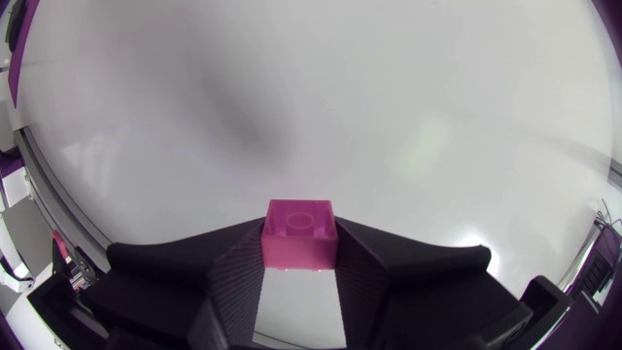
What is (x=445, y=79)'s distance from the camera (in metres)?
0.11

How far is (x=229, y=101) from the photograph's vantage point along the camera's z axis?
0.13m

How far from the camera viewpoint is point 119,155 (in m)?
0.14

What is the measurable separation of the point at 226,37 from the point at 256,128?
62 mm

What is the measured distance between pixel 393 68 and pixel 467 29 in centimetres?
7.5

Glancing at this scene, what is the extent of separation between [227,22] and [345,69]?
3.10 inches

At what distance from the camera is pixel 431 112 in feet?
0.40

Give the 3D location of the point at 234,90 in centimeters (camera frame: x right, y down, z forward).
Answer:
(-4.1, -4.4, 12.4)

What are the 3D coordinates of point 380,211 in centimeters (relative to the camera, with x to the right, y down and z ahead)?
(5.3, 3.2, 14.2)

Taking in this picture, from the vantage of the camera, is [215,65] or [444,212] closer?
[215,65]

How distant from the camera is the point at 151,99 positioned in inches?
4.99

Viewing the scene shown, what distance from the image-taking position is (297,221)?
3.83 inches

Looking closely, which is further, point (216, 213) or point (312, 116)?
point (216, 213)

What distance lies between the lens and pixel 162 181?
0.473 feet

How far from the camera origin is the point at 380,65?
4.56 inches

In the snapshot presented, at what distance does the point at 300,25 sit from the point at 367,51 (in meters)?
0.04

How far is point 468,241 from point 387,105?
147 mm

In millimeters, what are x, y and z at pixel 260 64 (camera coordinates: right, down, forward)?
(-24, -58, 119)

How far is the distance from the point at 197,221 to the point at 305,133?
0.11 metres

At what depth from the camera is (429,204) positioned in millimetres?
139

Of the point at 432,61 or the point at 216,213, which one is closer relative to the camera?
the point at 432,61
